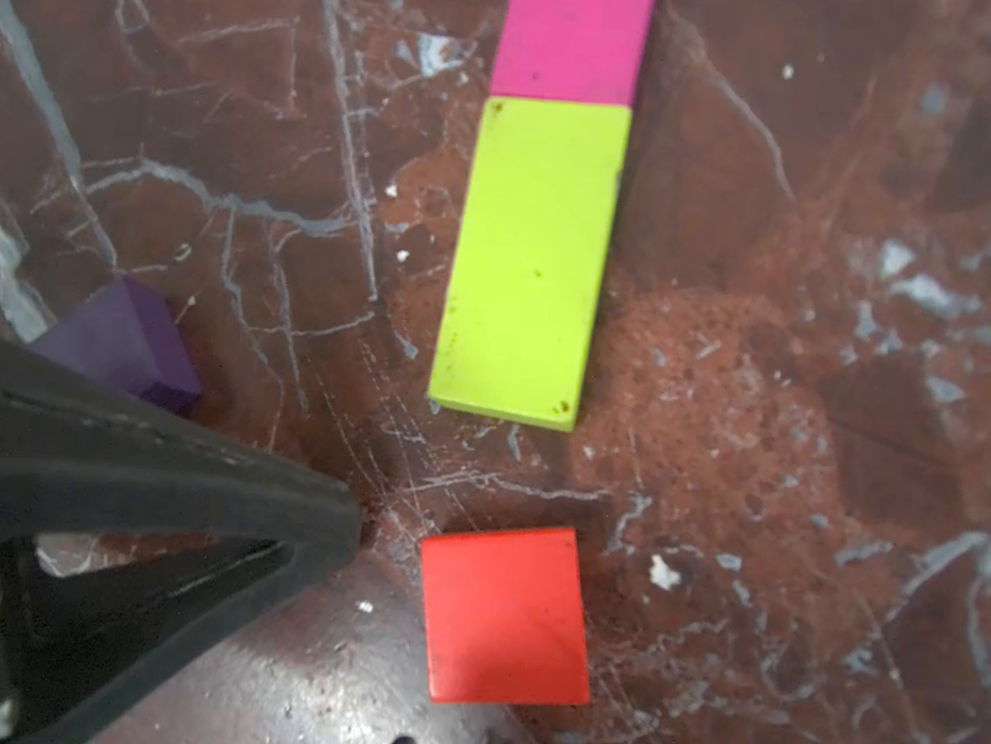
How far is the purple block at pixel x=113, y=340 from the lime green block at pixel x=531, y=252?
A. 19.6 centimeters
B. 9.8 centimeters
B
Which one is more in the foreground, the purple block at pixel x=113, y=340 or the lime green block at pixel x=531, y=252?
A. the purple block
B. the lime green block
B
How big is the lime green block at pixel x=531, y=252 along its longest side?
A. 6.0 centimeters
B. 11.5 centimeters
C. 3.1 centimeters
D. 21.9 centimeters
A
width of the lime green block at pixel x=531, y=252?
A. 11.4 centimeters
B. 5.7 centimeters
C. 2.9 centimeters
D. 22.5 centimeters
C
